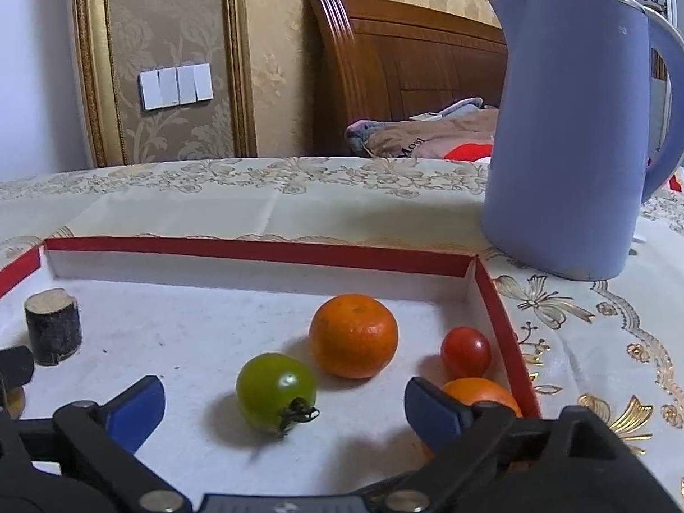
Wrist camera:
Which object, the light switch located at (x=166, y=74) or the small red tomato located at (x=466, y=355), has more distance to the camera?
(1) the small red tomato
(2) the light switch
2
Say the depth of the green tomato located at (x=275, y=388).
(1) 0.162 m
(2) 0.326 m
1
Can I get the width of the green tomato located at (x=275, y=388)?
(1) 0.033 m
(2) 0.066 m
1
How far is the shallow red-rimmed tray located at (x=179, y=310) located from the light switch located at (x=166, y=74)?
(1) 0.368 m
(2) 0.775 m
2
